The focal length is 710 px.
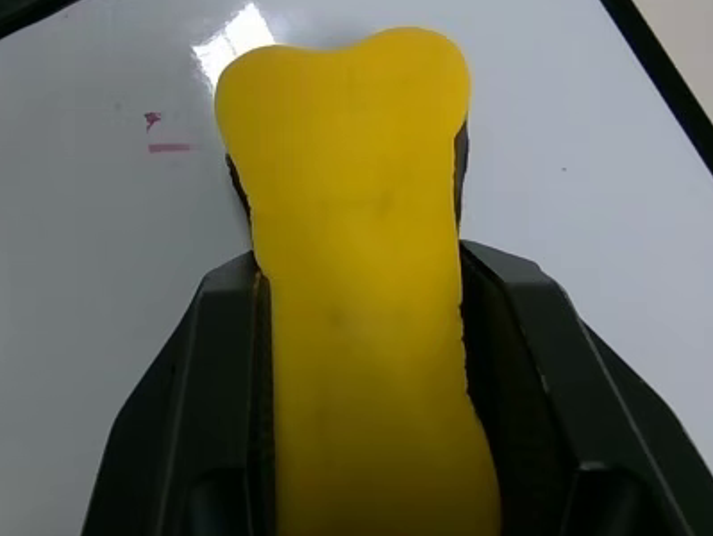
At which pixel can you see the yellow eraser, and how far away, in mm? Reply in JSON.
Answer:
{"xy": [360, 318], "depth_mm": 84}

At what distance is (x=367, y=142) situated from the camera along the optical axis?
9.0 centimetres

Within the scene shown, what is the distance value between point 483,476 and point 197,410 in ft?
0.11

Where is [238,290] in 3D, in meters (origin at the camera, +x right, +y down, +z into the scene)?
(-0.014, 0.003, 0.083)

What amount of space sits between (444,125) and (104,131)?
56 mm

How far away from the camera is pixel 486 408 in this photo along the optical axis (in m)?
0.08

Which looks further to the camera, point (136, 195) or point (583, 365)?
point (136, 195)

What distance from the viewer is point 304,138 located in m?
0.09

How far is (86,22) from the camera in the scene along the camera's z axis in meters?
0.11

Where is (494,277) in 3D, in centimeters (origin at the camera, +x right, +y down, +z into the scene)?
(1.6, 0.1, 8.7)

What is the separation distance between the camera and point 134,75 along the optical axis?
0.11 meters

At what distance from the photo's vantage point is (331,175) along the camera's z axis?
0.291ft

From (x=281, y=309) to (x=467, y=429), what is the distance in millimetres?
25

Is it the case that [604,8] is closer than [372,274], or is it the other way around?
[372,274]

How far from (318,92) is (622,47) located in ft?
0.19

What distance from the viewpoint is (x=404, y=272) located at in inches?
3.39

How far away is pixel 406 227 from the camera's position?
0.09m
